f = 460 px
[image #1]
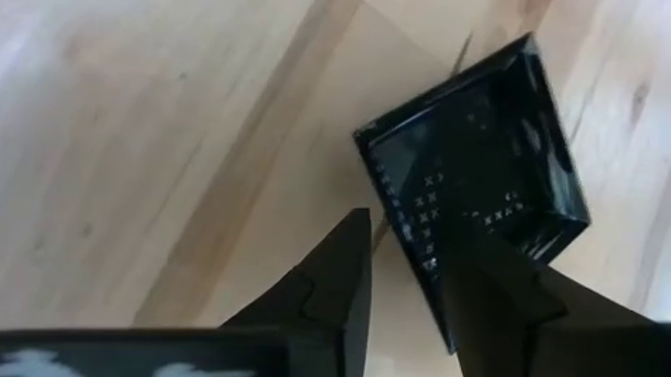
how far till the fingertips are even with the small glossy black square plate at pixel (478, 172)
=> roughly 2.8 cm
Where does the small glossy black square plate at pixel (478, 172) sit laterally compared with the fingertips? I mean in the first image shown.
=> right 2.1 cm
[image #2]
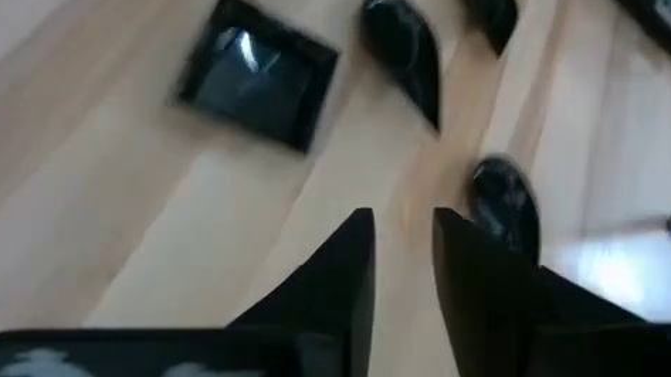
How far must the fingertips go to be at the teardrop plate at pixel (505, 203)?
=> roughly 17.1 cm
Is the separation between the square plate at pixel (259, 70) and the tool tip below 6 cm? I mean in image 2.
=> no
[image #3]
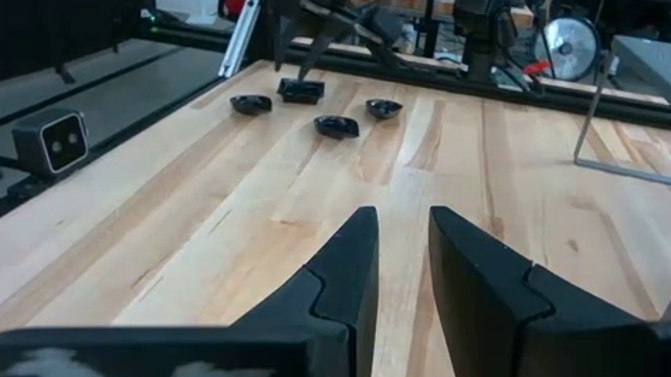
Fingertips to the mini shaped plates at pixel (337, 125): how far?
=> roughly 44.2 cm
